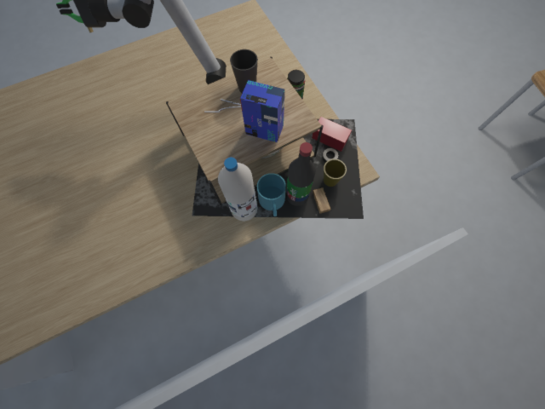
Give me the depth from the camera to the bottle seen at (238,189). About 72.9 centimetres from the camera.
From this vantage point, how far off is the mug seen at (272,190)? That's 98.5 centimetres.
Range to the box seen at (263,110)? 73.1 centimetres, roughly.
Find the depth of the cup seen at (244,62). Maybe 86.8 centimetres.
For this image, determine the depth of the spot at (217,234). It's 93.8 centimetres away.
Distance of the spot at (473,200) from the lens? It's roughly 175.6 centimetres from the lens.
